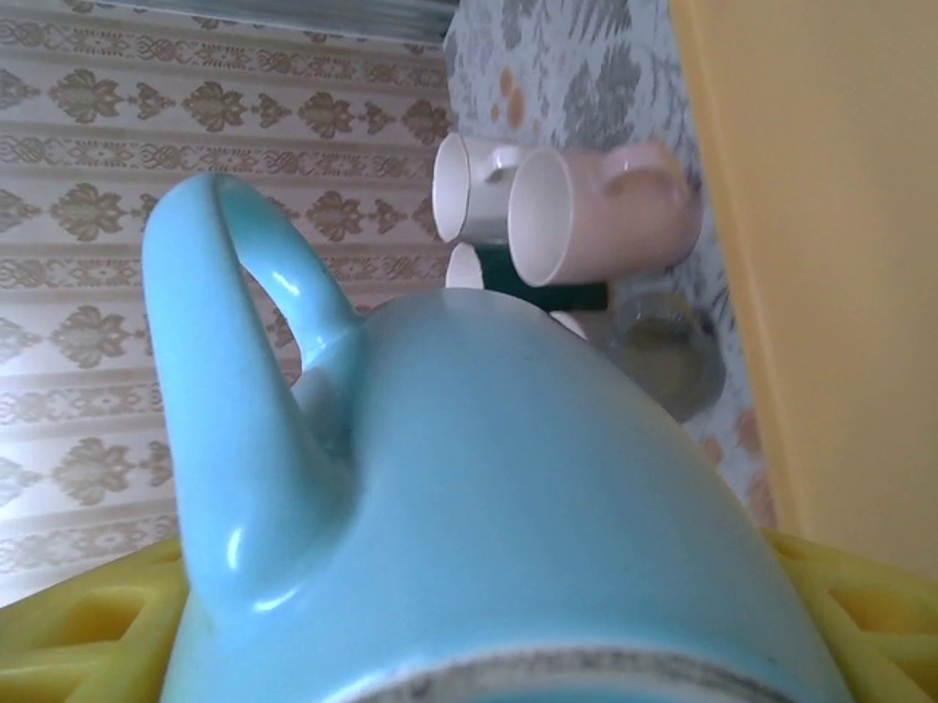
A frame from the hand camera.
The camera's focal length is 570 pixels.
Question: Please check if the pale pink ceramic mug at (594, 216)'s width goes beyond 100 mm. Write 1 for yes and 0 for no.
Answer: 0

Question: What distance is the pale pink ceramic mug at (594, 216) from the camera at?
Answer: Approximately 30.8 cm.

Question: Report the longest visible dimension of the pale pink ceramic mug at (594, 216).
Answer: 11.8 cm.

